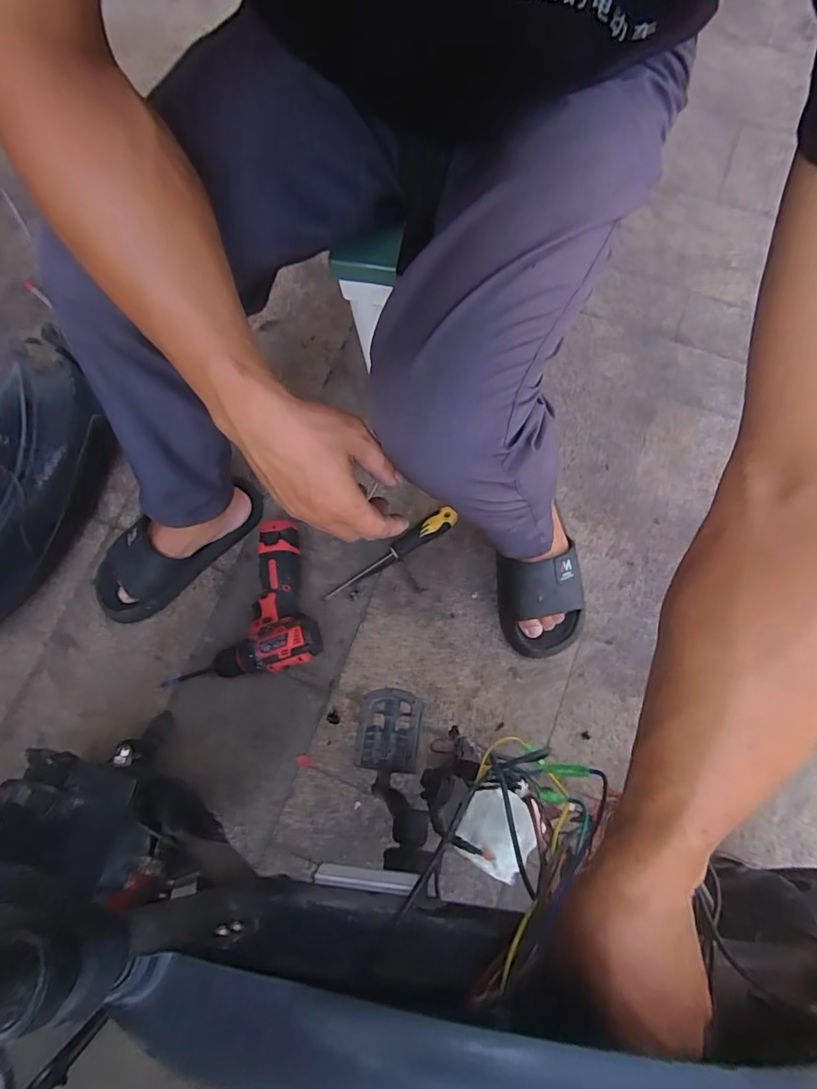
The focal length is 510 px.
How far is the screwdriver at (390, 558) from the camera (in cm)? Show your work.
Opposite edges: (324, 597), (455, 512)
Actual size across the line of sight ≈ 22.6 cm
Apparent size = √((455 - 324)² + (597 - 512)²) = 156 px
Distance from the camera = focal length × actual size / apparent size = 510 × 22.6 / 156 = 73.9 cm
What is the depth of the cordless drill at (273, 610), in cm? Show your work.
Opposite edges: (278, 518), (176, 685)
Actual size across the line of sight ≈ 27.1 cm
Apparent size = √((278 - 176)² + (685 - 518)²) = 196 px
Distance from the camera = focal length × actual size / apparent size = 510 × 27.1 / 196 = 70.5 cm
